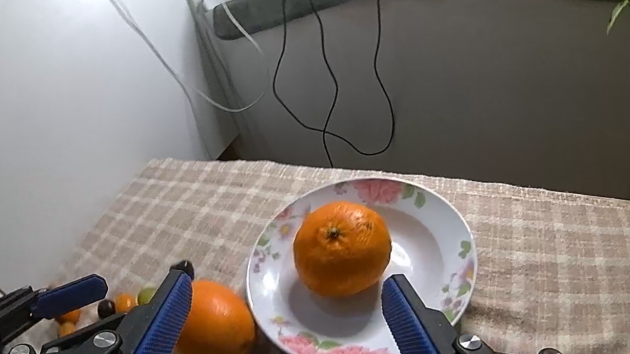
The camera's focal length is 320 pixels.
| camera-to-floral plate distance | 209 mm. |
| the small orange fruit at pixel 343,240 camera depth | 208 mm. |
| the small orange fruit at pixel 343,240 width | 71 mm. |
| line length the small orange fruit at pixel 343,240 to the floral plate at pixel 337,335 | 70 mm. |
